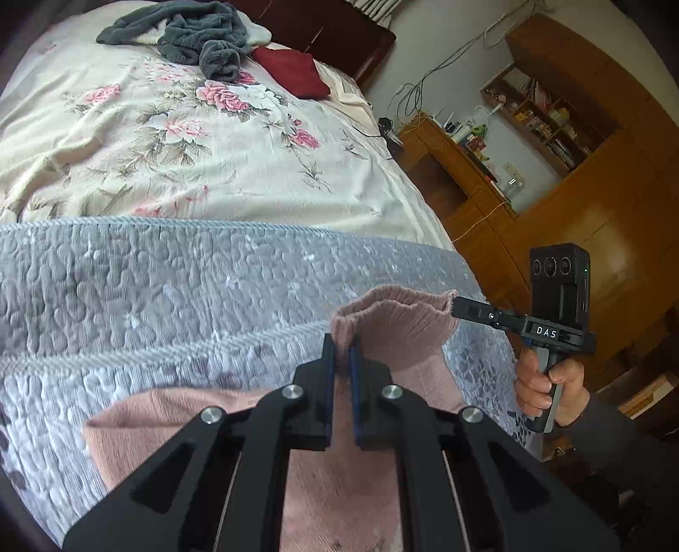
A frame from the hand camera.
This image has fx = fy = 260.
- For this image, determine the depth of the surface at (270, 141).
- The distance between the lens and the surface at (270, 141) is 19.6 inches.
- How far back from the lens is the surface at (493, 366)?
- The surface at (493, 366) appears at a camera distance of 21.4 inches.
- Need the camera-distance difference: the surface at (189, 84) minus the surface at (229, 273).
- Along the optical axis, the surface at (189, 84) is offset behind the surface at (229, 273) by 4.2 inches.
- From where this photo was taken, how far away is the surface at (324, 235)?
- The z-distance from the camera to the surface at (324, 235) is 17.0 inches.
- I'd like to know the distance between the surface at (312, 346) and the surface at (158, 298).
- The direct distance between the surface at (312, 346) and the surface at (158, 298) works out to 7.7 inches.
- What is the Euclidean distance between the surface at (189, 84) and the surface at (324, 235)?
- Measured point to point, the surface at (189, 84) and the surface at (324, 235) are 20.2 inches apart.
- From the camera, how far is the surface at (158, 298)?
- Looking through the camera, the surface at (158, 298) is about 8.9 inches away.
